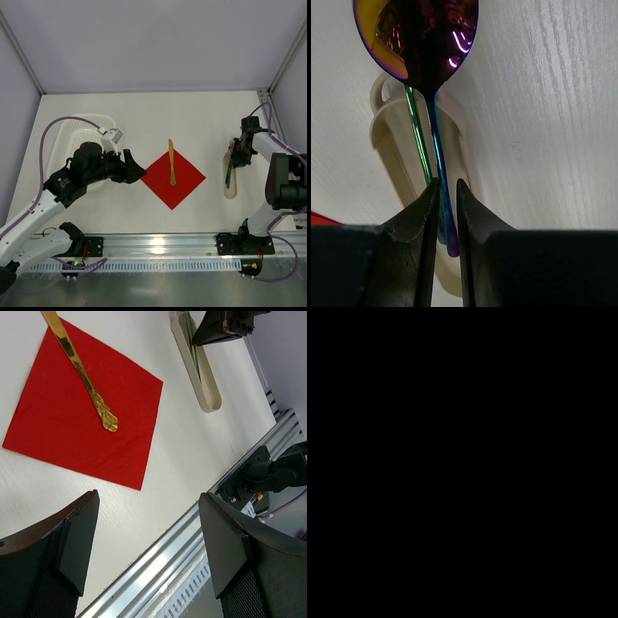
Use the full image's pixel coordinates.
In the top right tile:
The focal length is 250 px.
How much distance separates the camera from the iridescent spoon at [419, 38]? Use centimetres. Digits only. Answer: 9.1
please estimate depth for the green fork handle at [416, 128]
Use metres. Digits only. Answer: 0.129
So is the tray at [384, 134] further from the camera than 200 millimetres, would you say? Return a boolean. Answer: False
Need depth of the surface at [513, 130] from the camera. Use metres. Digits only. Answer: 0.144
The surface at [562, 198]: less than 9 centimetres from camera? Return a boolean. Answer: False
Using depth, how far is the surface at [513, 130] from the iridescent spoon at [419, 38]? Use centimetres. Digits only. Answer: 7.5
